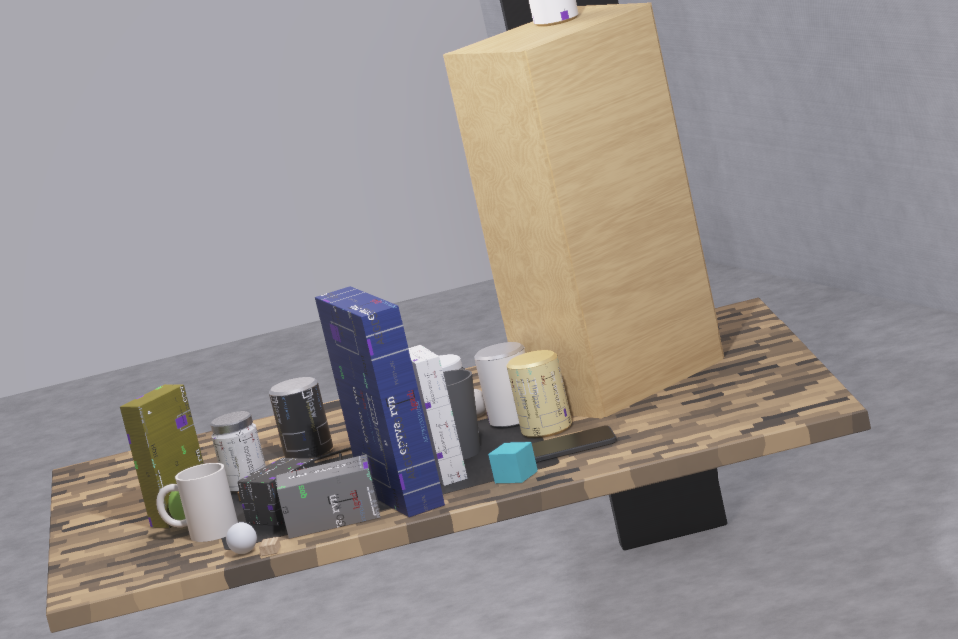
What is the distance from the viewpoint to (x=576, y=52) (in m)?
4.539

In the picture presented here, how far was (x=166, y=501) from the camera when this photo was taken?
4541mm

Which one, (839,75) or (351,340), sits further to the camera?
(839,75)

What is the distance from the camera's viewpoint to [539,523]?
22.527 ft

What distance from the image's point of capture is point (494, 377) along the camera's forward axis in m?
4.637

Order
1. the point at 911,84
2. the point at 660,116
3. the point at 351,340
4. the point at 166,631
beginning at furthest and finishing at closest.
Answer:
1. the point at 911,84
2. the point at 166,631
3. the point at 660,116
4. the point at 351,340

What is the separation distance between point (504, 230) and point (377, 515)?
501mm

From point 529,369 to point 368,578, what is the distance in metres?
2.287

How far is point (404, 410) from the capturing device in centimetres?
432.1

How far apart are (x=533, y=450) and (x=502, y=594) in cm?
201.6

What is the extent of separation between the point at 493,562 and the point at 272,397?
2034 mm

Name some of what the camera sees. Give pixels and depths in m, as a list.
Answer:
- cube (513, 462): 4.382 m
- box (160, 443): 4.533 m

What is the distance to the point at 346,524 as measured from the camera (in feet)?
14.345

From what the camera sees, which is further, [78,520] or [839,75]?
[839,75]

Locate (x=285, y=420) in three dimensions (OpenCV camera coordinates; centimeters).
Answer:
(-28.3, 14.9, 471.0)

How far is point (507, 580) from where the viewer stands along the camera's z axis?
21.495 feet

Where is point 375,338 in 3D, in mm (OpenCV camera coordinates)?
(-138, 26, 4289)

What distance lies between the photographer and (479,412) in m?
4.734
